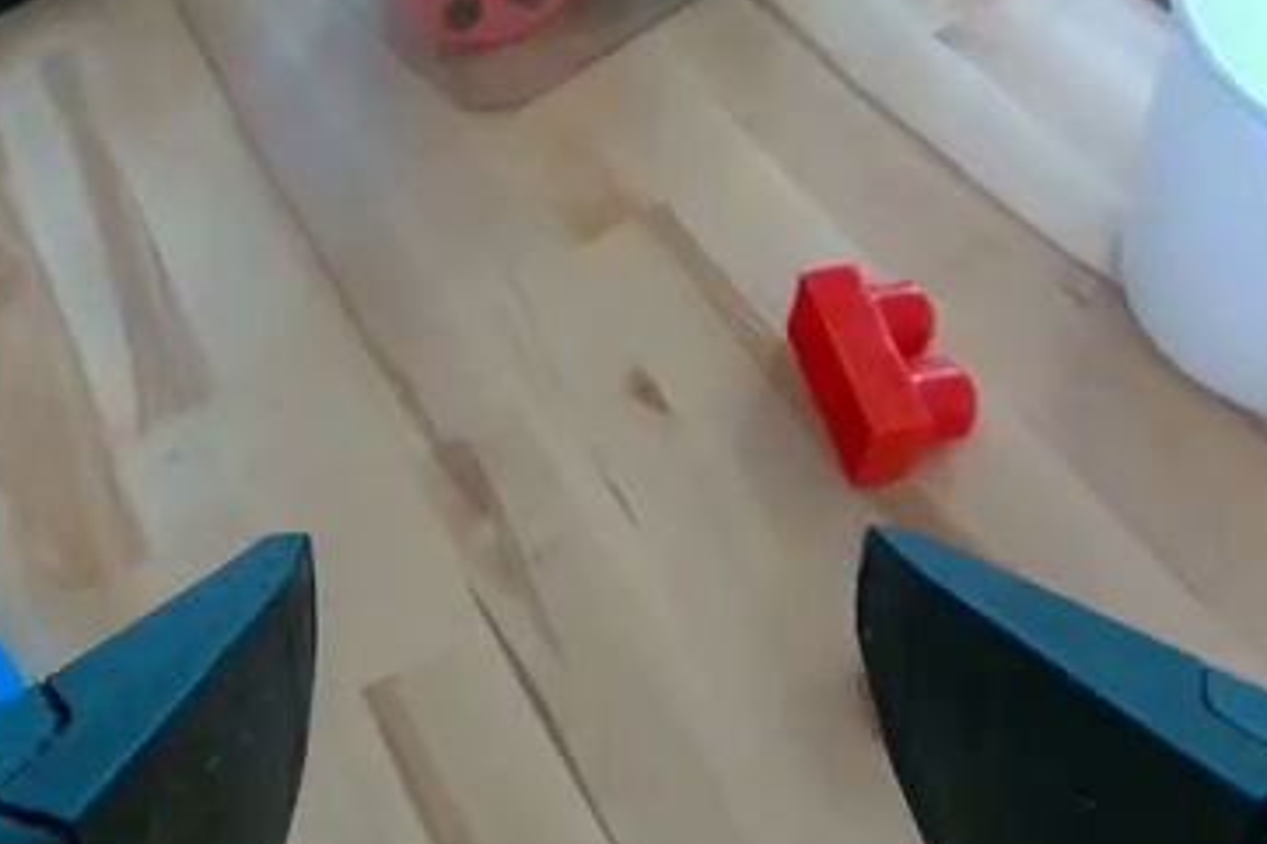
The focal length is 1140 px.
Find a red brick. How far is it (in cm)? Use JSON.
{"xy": [883, 372], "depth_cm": 33.5}
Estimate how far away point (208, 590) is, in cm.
9.1
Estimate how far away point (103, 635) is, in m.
0.370
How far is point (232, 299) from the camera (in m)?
0.438
